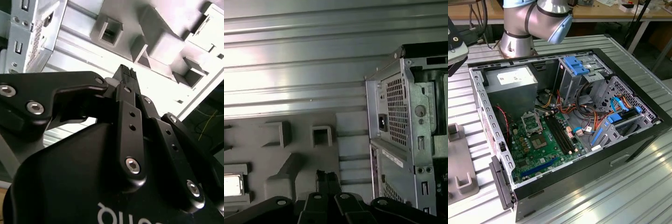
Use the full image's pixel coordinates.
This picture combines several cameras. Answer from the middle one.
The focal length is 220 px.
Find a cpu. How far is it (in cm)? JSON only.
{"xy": [231, 184], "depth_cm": 34.1}
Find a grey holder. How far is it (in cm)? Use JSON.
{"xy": [252, 141], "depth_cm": 35.3}
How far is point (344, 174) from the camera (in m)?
0.355
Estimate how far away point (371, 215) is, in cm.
9.2
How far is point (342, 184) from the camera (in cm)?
35.5
